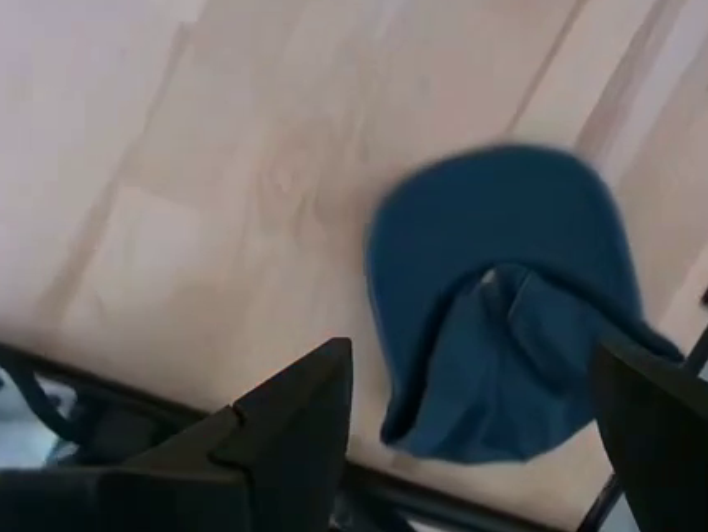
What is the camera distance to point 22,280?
12.95 inches

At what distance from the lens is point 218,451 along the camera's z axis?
65 mm

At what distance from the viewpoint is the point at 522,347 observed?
0.36m

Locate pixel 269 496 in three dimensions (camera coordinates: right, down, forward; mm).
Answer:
(-10, 28, 66)

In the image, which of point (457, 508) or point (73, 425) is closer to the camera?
point (73, 425)

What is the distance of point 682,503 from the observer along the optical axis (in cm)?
7.0

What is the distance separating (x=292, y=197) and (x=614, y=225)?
203mm

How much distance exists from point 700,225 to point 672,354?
0.12 meters

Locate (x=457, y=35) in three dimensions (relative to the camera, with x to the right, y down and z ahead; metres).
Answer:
(0.064, -0.141, 0.319)

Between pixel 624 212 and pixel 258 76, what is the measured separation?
0.868 feet

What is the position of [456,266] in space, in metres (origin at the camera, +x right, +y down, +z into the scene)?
(0.067, 0.001, 0.340)

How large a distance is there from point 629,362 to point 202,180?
283 millimetres

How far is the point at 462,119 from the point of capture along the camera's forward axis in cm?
33.4

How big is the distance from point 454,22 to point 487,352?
8.30 inches

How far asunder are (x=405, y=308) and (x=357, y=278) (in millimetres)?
44

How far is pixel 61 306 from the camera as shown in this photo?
33.6 centimetres

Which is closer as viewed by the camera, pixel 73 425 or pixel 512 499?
pixel 73 425

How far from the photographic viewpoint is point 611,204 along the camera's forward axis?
1.048 feet

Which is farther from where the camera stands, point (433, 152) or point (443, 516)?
point (443, 516)

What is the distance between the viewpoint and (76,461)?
29.1cm

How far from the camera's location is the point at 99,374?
1.149ft
